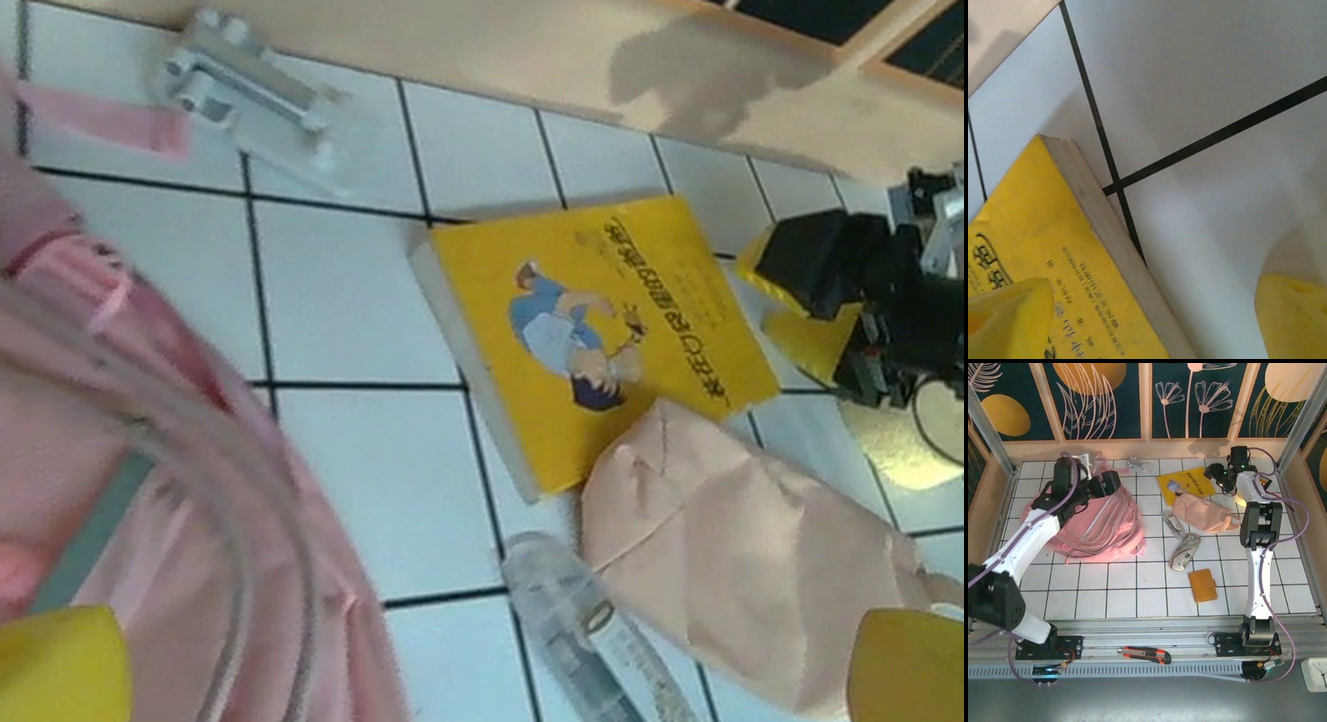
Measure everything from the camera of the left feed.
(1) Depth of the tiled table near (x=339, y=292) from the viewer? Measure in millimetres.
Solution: 429
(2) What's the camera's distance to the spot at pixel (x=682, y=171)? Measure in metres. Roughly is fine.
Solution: 0.62
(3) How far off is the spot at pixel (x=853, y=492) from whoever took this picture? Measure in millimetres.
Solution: 563
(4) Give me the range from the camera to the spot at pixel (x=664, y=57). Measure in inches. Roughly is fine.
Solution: 22
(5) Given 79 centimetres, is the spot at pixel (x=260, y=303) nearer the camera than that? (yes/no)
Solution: Yes
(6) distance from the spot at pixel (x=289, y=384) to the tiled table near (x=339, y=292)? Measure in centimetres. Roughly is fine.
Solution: 6
